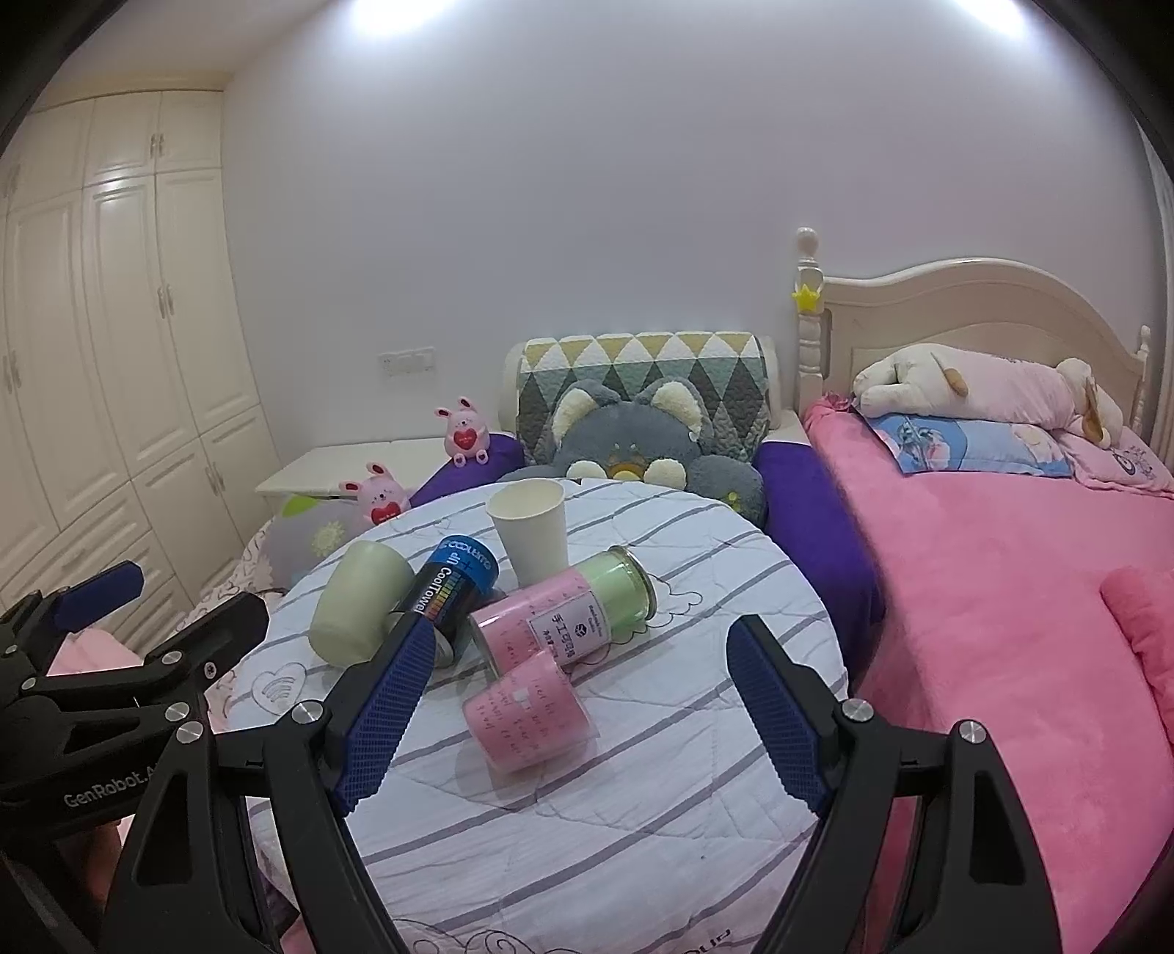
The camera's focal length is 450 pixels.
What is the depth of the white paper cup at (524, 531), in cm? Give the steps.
Real size ~ 6.0 cm
Endpoints: (502, 542), (564, 514)
Size in the image = sqrt((564 - 502)**2 + (542 - 514)**2) = 68 px
Distance = focal length * real size / size in the image = 450 * 6.0 / 68 = 39.7 cm
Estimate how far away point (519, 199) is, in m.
1.079
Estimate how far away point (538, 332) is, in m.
1.286
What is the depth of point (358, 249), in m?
1.253
